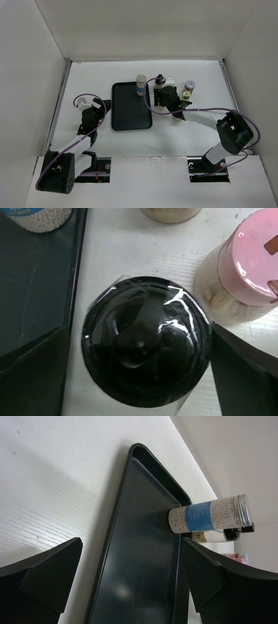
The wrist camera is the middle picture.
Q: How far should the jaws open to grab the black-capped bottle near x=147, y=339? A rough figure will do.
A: 6 cm or so.
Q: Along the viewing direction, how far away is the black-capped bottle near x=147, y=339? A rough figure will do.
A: Approximately 11 cm.
